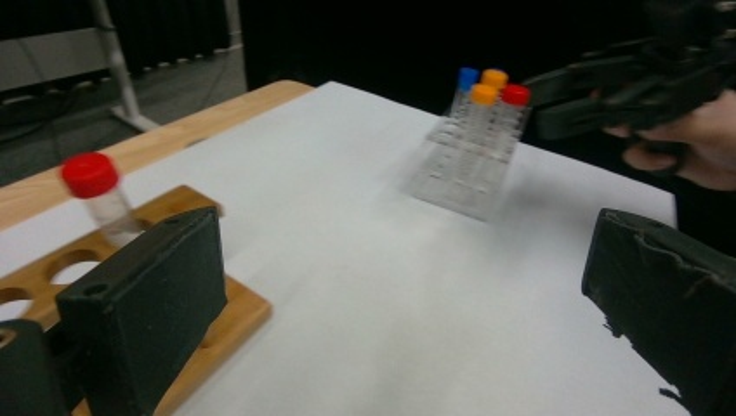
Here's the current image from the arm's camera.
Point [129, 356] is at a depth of 2.4 in.
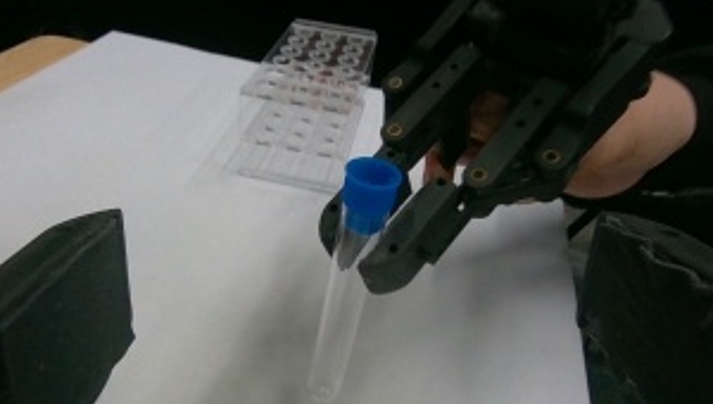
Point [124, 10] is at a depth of 47.4 in.
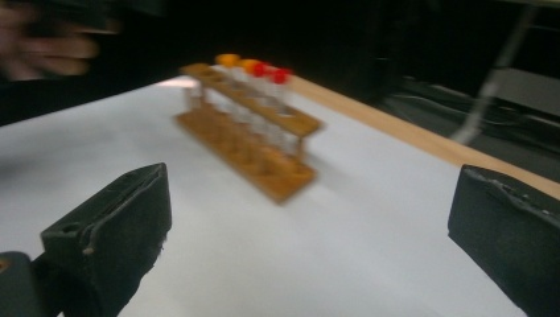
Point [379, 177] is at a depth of 14.6 in.
